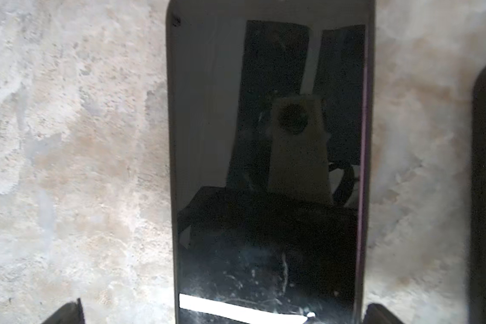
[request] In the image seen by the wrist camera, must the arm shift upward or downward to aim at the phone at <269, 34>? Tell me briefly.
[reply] Needs to go up.
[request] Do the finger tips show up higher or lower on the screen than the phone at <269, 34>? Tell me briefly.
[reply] The finger tips are lower in the image.
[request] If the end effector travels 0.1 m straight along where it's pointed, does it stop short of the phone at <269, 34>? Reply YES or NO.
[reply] NO.
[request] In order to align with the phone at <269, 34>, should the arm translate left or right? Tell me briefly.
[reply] Hmm, right.
